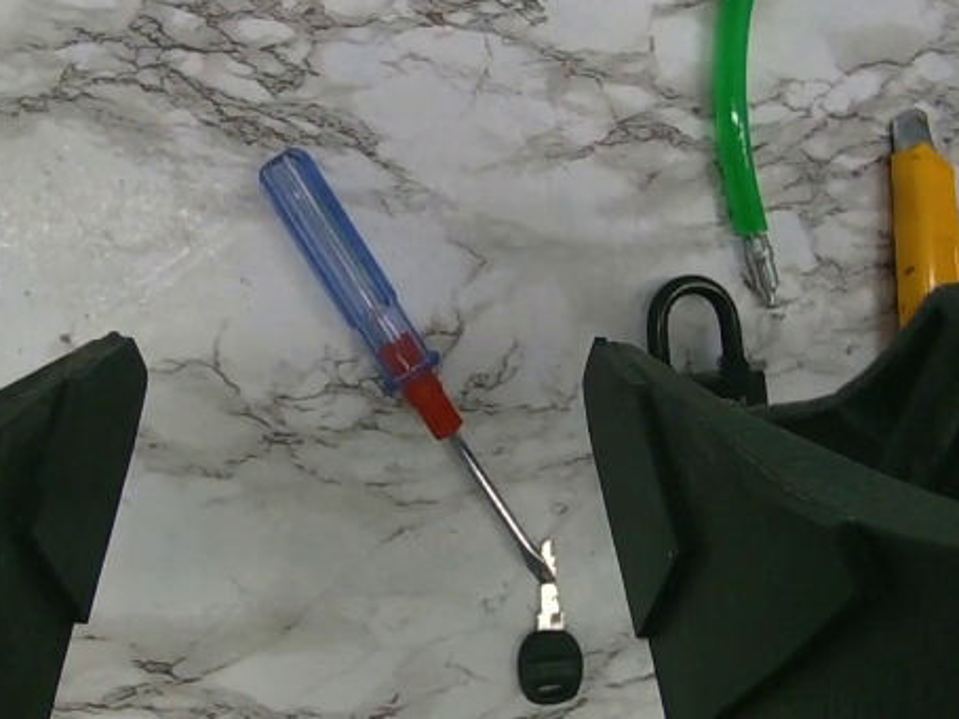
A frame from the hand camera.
Q: How should the gripper move sideways to get away from the black padlock at (740, 382): to the left or to the right?
A. right B. left
A: B.
Q: Left or right: which way does the key at (549, 652) travel to reach the black padlock at (740, 382) in this shot?
A. left B. right
A: B.
Q: Up or down in the image: which way must the key at (549, 652) move to reach the black padlock at (740, 382)?
A. up B. down
A: A.
